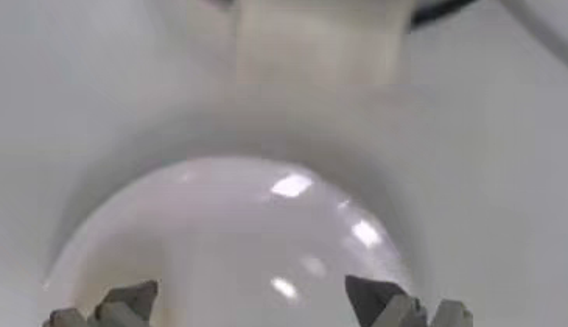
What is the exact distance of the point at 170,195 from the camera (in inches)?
15.99

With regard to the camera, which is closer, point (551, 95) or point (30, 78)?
point (30, 78)

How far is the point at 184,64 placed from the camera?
435mm

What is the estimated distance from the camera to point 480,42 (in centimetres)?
48.3

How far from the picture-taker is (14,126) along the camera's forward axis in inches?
16.03

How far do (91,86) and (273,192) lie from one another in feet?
0.579

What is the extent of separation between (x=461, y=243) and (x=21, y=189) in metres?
0.383

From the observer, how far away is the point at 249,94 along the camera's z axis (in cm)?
44.3

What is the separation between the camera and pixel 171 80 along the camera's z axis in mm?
432

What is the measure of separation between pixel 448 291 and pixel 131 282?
276 millimetres

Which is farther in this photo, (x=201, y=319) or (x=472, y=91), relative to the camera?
(x=472, y=91)

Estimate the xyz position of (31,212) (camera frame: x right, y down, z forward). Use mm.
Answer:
(-209, 40, 405)

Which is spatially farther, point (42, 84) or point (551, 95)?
point (551, 95)

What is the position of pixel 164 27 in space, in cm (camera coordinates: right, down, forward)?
(-10.3, -11.6, 43.4)

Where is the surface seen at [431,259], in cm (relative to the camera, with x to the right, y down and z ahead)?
(12.9, 8.5, 46.3)

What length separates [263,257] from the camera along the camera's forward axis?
42.9 centimetres

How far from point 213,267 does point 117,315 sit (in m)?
0.259

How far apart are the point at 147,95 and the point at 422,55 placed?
246 mm

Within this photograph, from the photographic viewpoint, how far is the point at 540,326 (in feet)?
1.567

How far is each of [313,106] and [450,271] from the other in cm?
19.0

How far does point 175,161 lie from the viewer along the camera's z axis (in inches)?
16.85
